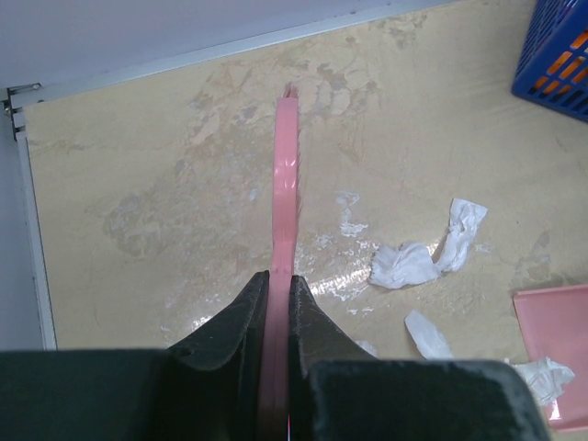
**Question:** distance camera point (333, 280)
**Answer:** 41 cm

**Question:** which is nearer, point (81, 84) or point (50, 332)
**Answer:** Point (50, 332)

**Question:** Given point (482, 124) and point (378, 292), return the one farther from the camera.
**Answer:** Point (482, 124)

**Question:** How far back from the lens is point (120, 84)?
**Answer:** 47 cm

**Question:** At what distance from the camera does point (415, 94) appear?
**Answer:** 48 cm

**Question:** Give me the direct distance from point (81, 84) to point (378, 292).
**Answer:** 47 cm

